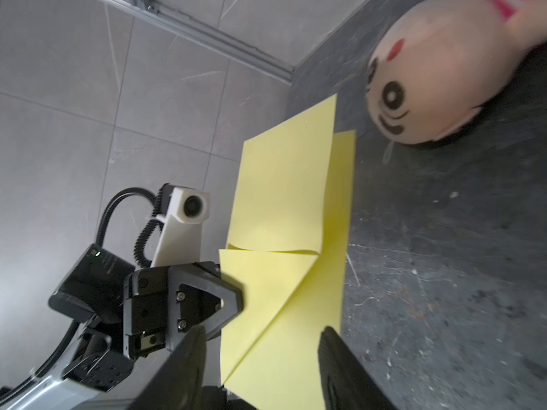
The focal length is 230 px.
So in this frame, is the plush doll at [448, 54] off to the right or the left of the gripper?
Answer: right
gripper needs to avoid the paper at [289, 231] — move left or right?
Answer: left
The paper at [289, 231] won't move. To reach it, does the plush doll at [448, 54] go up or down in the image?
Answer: down
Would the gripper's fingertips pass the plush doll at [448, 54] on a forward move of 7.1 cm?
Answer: no
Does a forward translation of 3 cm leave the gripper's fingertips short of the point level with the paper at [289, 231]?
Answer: yes
